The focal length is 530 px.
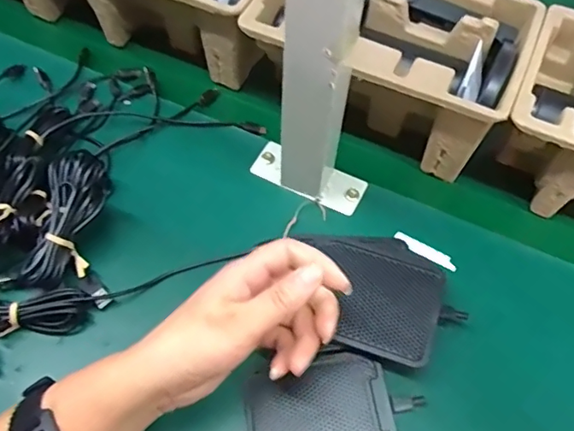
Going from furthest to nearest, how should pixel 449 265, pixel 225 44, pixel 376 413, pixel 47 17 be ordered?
pixel 47 17
pixel 225 44
pixel 449 265
pixel 376 413

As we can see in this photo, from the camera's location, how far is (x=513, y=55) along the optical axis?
422mm

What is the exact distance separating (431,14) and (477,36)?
52mm

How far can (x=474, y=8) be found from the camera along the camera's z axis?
46.2cm

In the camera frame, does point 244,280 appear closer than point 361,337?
Yes

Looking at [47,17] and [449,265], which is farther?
[47,17]

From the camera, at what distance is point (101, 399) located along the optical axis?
0.290m

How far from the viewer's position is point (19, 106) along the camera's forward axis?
0.508 metres

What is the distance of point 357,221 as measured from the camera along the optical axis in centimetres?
45.3

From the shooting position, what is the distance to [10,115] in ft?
1.652

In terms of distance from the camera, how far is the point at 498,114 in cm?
39.6

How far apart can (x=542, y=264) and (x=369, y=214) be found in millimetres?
146

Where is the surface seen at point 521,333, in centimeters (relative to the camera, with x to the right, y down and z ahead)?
(18.9, 9.5, 42.7)

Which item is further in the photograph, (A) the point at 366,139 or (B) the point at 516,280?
(A) the point at 366,139

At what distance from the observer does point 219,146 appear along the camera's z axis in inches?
19.25

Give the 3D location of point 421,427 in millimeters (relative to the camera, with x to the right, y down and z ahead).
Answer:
(109, 171, 428)

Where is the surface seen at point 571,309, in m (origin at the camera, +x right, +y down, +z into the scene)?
(0.224, 0.074, 0.417)

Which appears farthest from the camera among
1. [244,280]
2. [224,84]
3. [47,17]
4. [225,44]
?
[47,17]

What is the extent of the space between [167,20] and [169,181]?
0.164 metres

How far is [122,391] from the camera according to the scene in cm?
28.8

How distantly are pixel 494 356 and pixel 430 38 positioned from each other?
277mm

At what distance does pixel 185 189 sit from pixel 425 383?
26.4 cm

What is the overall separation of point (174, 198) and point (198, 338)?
0.692 ft
